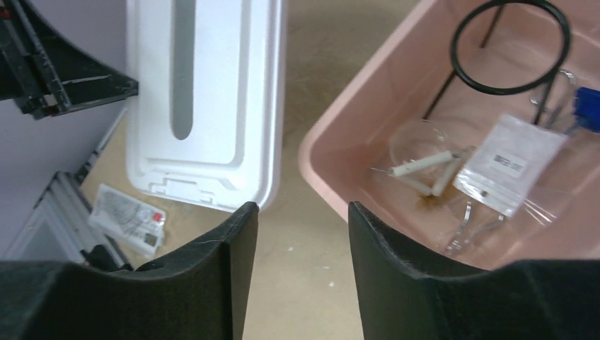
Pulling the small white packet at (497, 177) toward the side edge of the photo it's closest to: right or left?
Right
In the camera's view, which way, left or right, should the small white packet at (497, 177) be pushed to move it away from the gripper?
Right
